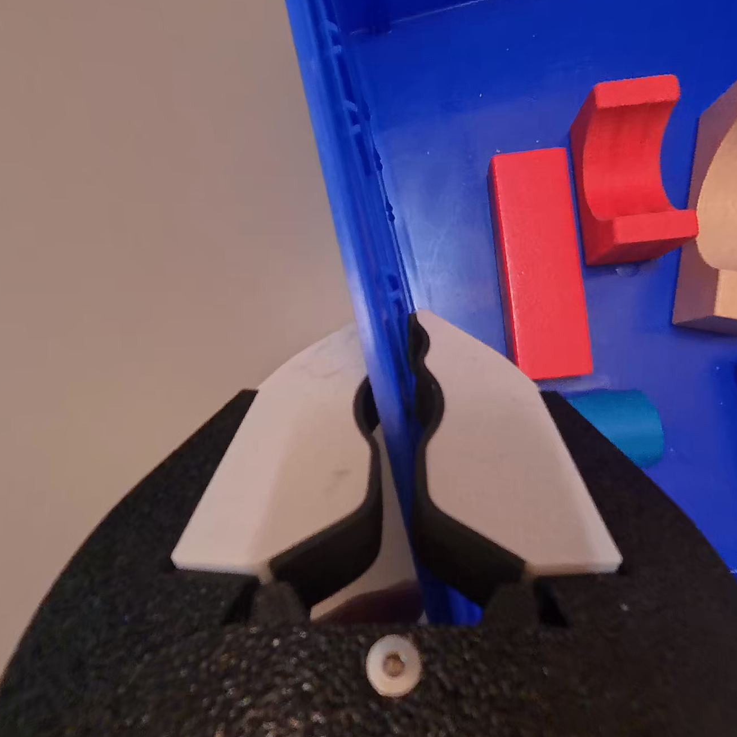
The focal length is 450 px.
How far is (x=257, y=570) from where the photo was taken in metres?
0.064

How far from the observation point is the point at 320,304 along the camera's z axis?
0.199m

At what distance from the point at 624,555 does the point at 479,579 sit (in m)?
0.021

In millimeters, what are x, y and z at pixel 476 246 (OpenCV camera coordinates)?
(47, -52, 189)

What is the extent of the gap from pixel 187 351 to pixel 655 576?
0.620 feet

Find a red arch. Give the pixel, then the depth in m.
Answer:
(623, 165), 0.169 m

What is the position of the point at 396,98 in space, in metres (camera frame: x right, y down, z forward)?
(0.013, -0.118, 0.193)

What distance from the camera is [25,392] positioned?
0.211 meters

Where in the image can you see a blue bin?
(336, 107)

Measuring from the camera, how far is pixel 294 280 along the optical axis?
0.656ft

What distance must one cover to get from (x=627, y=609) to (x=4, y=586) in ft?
0.820

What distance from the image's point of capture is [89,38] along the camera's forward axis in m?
0.212

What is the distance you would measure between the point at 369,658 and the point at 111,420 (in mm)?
191

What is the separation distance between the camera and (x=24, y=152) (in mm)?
214

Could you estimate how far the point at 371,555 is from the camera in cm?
7.8

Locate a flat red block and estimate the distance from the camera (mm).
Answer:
(538, 264), 169 mm

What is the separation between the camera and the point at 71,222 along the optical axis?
8.31 inches
